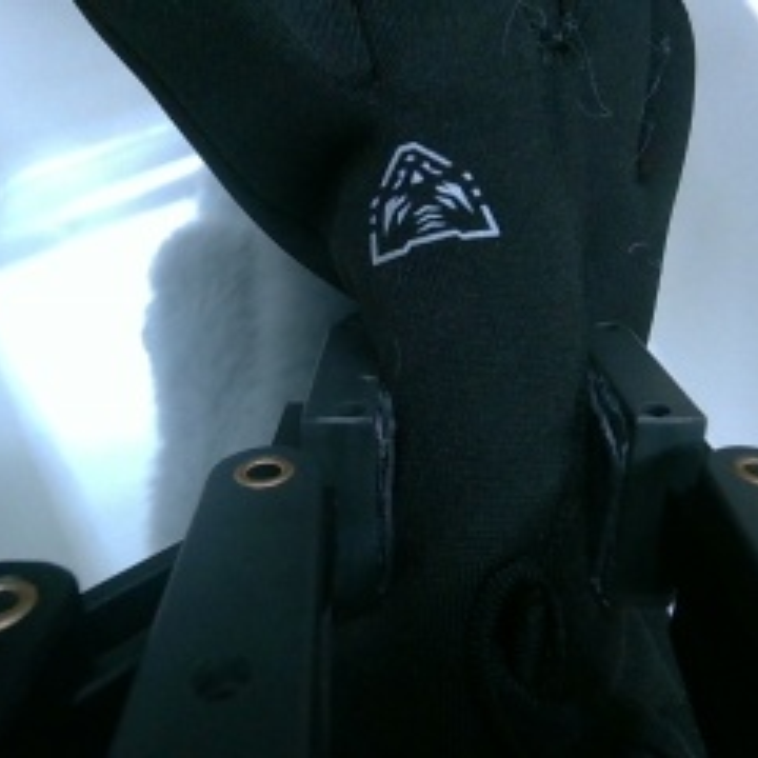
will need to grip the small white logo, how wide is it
0.016 meters
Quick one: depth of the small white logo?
0.093 meters
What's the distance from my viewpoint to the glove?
0.089 meters
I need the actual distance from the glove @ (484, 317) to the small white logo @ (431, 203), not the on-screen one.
0.018 meters
